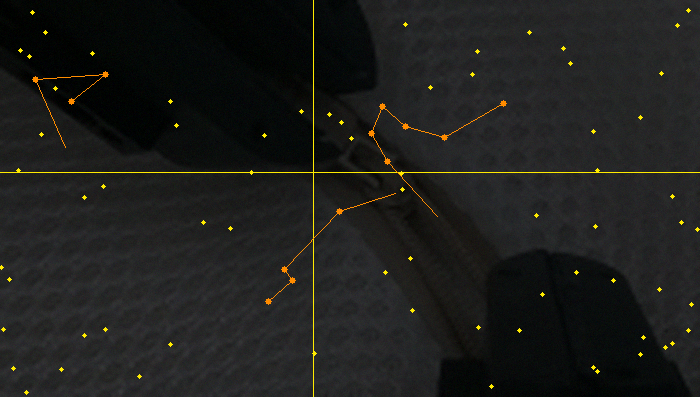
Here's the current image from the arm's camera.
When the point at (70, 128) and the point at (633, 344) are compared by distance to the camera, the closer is the point at (633, 344).
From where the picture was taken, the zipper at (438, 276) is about 11.4 cm away.
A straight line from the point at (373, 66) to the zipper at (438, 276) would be 3.1 cm long.
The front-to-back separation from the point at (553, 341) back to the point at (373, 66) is 3.8 cm.
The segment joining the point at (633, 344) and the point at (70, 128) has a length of 10.1 cm.
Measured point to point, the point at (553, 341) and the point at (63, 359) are 8.2 cm apart.
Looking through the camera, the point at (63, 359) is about 12.3 cm away.
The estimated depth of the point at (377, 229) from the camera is 12.0 cm.
